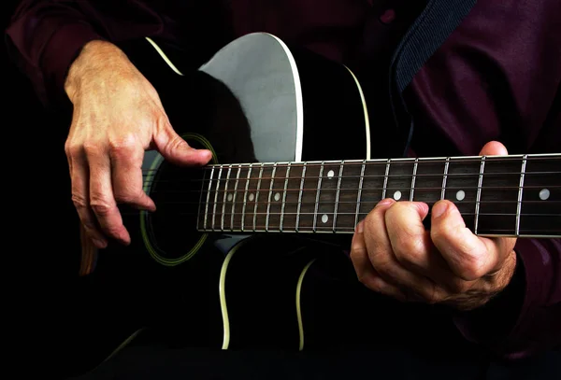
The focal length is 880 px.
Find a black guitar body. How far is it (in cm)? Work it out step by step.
Position in the image: (236, 132)
Edges: (196, 344), (278, 42)
Size in pixels = √((278 − 196)² + (344 − 42)²) = 313 px
Physical size ≈ 23.9 cm
Depth = focal length × physical size ÷ size in pixels = 880 × 23.9 ÷ 313 = 67.2 cm
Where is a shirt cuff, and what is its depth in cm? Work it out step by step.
Position in the image: (64, 54)
Edges: (50, 102), (80, 22)
Size in pixels = √((80 − 50)² + (102 − 22)²) = 85 px
Physical size ≈ 7.7 cm
Depth = focal length × physical size ÷ size in pixels = 880 × 7.7 ÷ 85 = 79.7 cm
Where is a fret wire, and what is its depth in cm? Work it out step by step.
Position in the image: (520, 194)
Edges: (516, 235), (525, 154)
Size in pixels = √((525 − 516)² + (235 − 154)²) = 81 px
Physical size ≈ 4.7 cm
Depth = focal length × physical size ÷ size in pixels = 880 × 4.7 ÷ 81 = 51.1 cm
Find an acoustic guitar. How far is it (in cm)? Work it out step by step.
Position in the image: (290, 190)
Edges: (84, 242), (559, 171)
Size in pixels = √((559 − 84)² + (242 − 171)²) = 480 px
Physical size ≈ 35.3 cm
Depth = focal length × physical size ÷ size in pixels = 880 × 35.3 ÷ 480 = 64.7 cm
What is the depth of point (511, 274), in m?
0.622
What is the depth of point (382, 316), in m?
0.704
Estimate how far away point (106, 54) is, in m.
0.755
